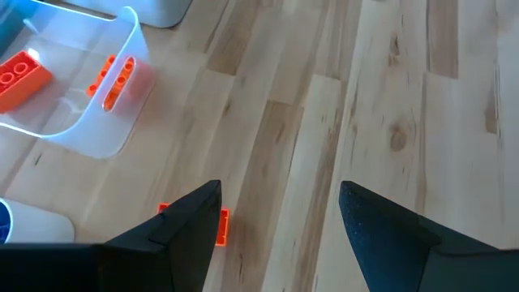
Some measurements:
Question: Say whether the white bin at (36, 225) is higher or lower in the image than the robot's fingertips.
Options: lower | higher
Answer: lower

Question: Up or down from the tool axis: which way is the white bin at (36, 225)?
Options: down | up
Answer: down

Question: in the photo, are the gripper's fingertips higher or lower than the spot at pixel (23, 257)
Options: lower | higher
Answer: higher

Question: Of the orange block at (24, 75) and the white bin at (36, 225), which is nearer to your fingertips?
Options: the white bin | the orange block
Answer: the white bin

